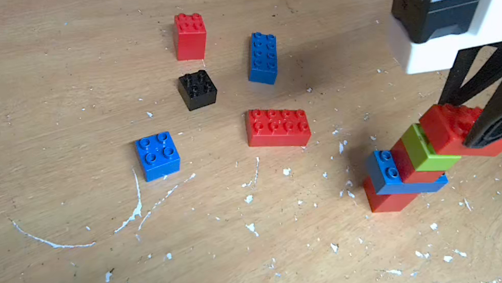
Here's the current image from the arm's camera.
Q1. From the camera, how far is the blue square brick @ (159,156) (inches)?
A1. 12.0 inches.

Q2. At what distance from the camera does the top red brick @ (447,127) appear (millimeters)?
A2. 255 millimeters.

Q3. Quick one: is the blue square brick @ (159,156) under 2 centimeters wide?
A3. Nope.

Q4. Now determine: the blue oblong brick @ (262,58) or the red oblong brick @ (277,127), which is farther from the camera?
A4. The blue oblong brick.

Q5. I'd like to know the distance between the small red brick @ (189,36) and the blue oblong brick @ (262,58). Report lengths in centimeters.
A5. 8.9 centimeters.

